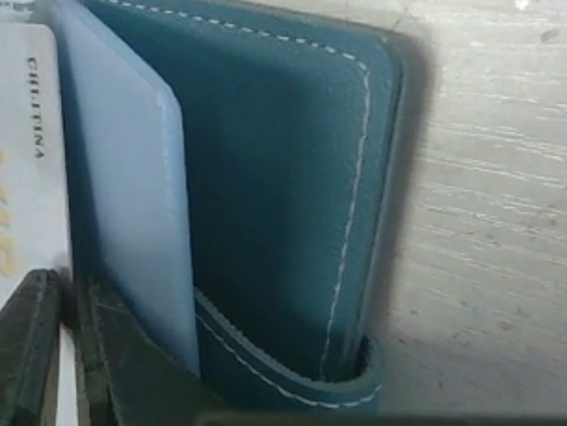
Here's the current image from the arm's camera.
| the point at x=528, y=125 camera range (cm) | 10 |
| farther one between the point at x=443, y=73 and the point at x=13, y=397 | point at x=443, y=73 |
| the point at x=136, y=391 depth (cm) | 9 |
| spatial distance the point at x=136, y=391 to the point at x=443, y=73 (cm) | 5 |
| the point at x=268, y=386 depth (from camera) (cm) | 12 |
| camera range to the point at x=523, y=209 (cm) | 10 |
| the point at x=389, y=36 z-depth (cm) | 11 |
